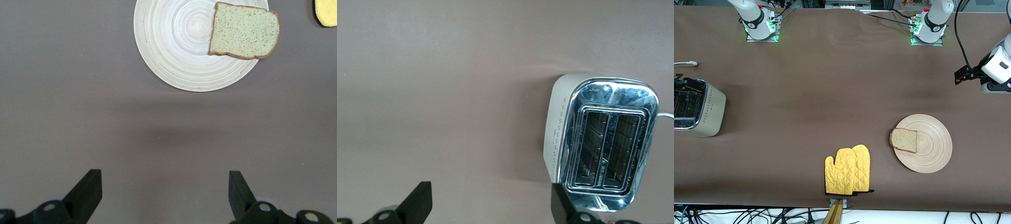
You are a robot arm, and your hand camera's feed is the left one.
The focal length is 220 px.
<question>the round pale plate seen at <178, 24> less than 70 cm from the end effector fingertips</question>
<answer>Yep</answer>
